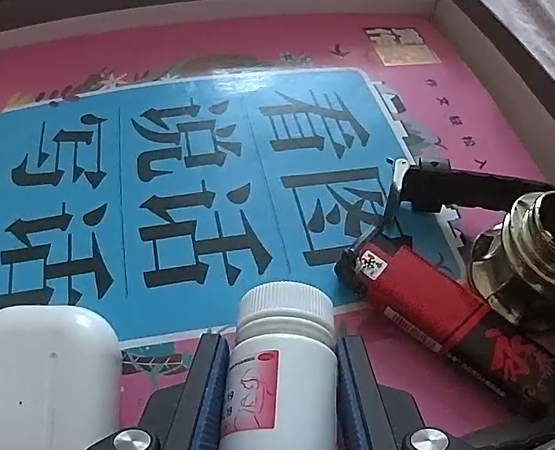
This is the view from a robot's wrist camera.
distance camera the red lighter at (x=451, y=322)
About 5.2in

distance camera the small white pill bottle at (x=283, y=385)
About 3.9in

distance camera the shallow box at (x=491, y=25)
About 8.2in

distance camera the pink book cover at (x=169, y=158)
About 6.8in

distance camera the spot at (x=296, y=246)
About 6.2in

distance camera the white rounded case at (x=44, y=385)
About 4.1in

